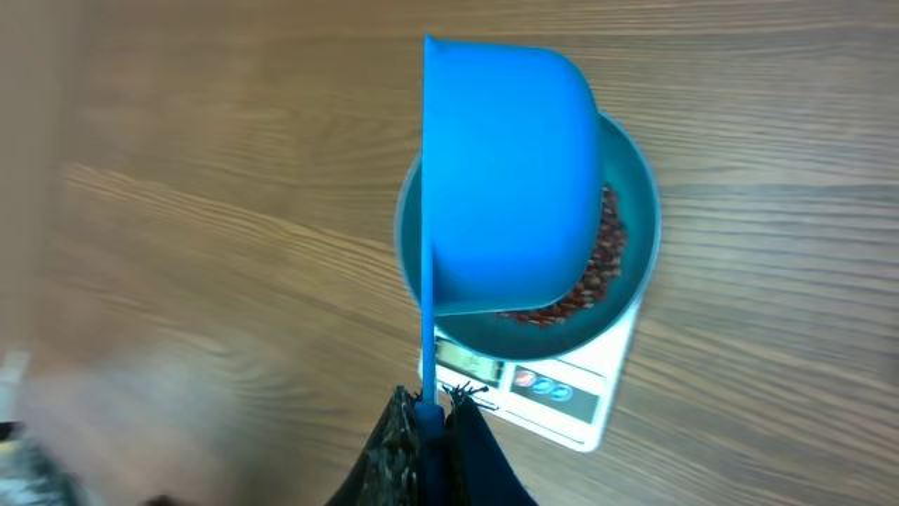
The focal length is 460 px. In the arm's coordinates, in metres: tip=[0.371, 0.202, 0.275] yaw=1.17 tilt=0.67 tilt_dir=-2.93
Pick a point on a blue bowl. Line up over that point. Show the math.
Blue bowl: pixel (503, 339)
Going straight down, the gripper lands at: (580, 343)
Offset right in the picture ~ -0.054 m
Offset up in the picture ~ -0.002 m
Picture right, in the arm's axes = (cos(yaw), sin(yaw)) = (cos(1.17), sin(1.17)) = (0.390, 0.921)
Picture up, in the arm's axes = (-sin(yaw), cos(yaw)) = (-0.921, 0.390)
Move = offset right * picture right + offset up * picture up = -0.054 * (0.390, 0.921) + (-0.002) * (-0.921, 0.390) = (-0.019, -0.051) m
Goal = tip + move = (0.371, 0.202) + (-0.019, -0.051) = (0.352, 0.151) m
Length of the move = sqrt((-0.019)**2 + (-0.051)**2) = 0.054 m
Lined up to begin with (within 0.02 m)? 0.054 >= 0.02, so no
